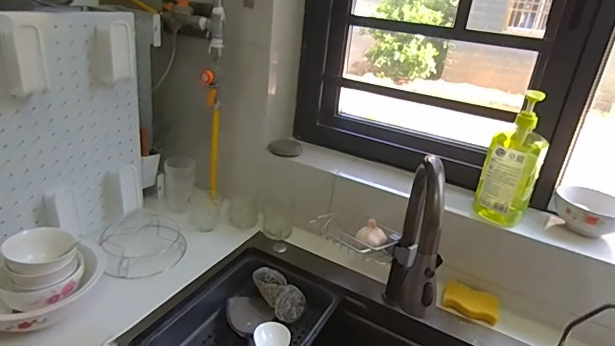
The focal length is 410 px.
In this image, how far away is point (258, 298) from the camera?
0.991 meters

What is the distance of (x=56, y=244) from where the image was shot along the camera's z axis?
758 millimetres

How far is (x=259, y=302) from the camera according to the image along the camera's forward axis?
3.243 feet

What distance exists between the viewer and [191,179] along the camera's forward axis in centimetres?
108.0

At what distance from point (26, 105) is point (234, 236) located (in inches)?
21.20

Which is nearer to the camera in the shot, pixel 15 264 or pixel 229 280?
pixel 15 264

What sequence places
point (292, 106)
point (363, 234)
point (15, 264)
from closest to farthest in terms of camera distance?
1. point (15, 264)
2. point (363, 234)
3. point (292, 106)

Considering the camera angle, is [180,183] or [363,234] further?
[180,183]

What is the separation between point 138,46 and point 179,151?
28.6 centimetres

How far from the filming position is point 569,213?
0.832 meters

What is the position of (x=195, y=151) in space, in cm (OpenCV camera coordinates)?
(-30.7, -5.8, 109.4)

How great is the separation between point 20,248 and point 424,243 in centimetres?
68.3

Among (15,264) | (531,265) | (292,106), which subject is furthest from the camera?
(292,106)

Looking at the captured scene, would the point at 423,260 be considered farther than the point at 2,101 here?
No

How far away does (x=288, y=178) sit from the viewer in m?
1.070

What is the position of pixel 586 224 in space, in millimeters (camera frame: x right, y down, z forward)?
(541, 99, 811)

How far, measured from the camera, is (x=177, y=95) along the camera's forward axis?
1043 mm

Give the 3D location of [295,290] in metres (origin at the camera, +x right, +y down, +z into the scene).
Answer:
(-0.028, 0.263, 0.923)

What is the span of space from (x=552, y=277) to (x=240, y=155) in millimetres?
810

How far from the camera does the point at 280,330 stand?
0.848 m

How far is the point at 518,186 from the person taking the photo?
813mm

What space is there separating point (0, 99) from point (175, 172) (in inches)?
16.48

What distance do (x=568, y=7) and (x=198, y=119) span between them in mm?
864
